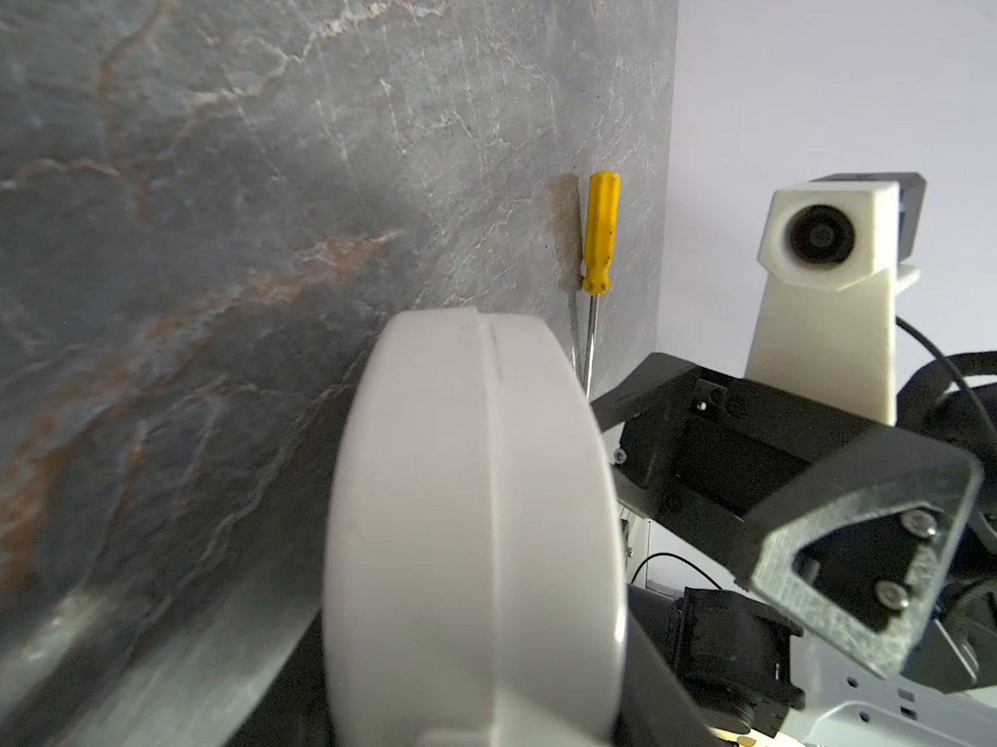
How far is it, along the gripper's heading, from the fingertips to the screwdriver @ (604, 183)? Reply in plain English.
Something like 207 mm.
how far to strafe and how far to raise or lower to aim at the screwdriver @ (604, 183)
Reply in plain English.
Just 81 mm right and 41 mm up.
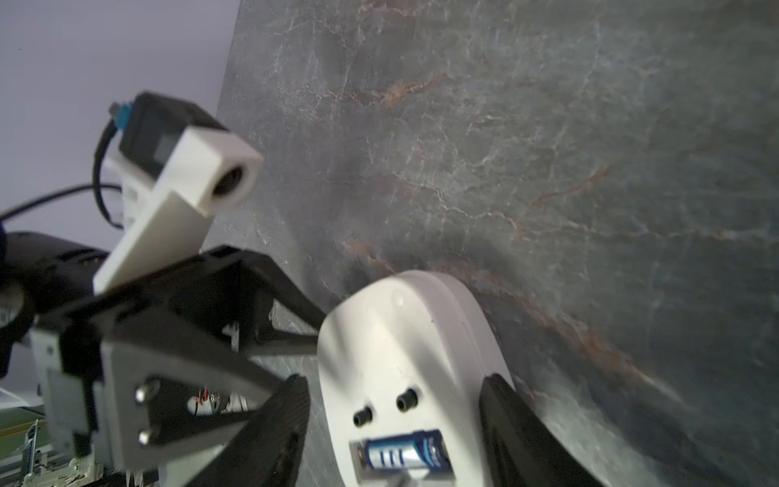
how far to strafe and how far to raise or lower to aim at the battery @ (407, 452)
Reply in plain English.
Just 6 mm right and 33 mm down.
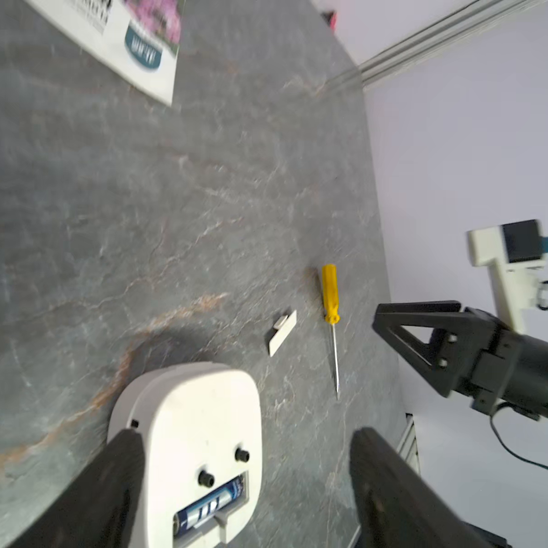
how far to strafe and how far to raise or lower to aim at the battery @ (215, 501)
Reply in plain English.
Just 15 mm left and 95 mm down.
